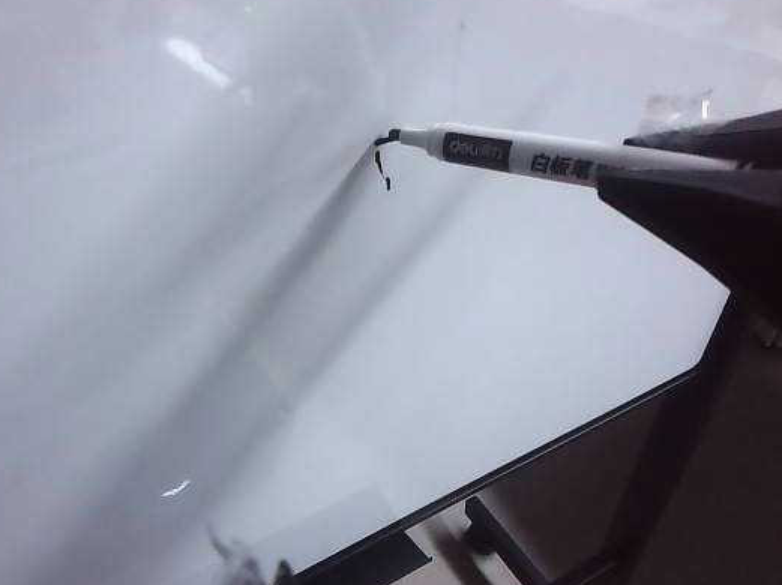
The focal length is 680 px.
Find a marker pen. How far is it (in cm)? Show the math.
Position in the image: (562, 159)
Opposite edges: (553, 178), (558, 136)
Size in pixels = √((558 - 553)² + (178 - 136)²) = 42 px
True size ≈ 1.4 cm
Depth = focal length · true size / size in pixels = 680 · 1.4 / 42 = 22.7 cm
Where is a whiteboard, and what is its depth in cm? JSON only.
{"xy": [147, 317], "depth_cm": 28.6}
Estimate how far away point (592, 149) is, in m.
0.228
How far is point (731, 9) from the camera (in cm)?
35.7
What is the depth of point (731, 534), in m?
1.066
